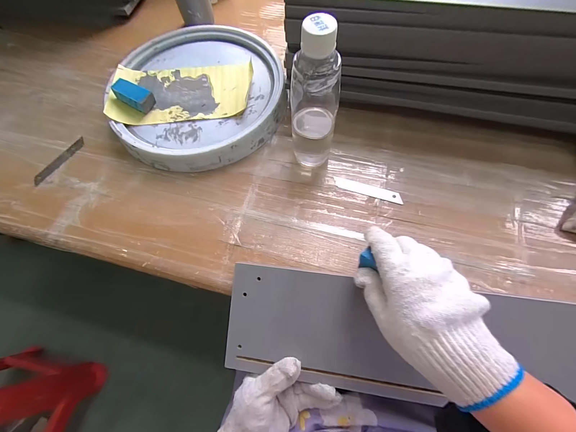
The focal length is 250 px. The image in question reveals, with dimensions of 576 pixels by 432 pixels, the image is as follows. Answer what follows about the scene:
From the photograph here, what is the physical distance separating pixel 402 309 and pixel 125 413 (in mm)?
1248

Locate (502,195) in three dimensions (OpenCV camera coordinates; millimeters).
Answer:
(311, -30, 369)

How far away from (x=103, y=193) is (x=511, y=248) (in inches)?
22.92

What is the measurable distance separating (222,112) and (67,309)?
1.154 metres

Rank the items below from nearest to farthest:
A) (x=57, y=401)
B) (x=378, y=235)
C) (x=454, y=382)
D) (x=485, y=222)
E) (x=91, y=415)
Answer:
(x=454, y=382), (x=378, y=235), (x=485, y=222), (x=57, y=401), (x=91, y=415)

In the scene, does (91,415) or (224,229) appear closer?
(224,229)

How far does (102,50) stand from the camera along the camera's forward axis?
52.6cm

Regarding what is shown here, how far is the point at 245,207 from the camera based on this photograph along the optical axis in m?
0.368

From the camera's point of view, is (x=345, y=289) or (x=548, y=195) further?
(x=548, y=195)

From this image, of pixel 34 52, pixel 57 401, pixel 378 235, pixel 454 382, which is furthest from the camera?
pixel 57 401

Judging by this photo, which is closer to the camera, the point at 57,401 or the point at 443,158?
the point at 443,158

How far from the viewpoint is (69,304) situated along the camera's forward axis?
1043 mm

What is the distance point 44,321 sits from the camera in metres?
1.010

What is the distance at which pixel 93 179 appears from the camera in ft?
1.306

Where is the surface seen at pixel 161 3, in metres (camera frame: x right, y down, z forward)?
(-0.299, -0.501, 0.600)

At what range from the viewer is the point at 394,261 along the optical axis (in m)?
0.221

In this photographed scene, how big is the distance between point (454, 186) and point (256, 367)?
367 millimetres

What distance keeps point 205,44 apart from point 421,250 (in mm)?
514

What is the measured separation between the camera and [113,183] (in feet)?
1.290

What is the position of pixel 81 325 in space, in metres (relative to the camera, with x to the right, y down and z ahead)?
(-0.873, 0.461, 1.075)

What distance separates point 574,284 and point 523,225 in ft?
0.278

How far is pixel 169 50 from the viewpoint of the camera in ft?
1.571

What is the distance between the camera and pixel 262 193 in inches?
14.89
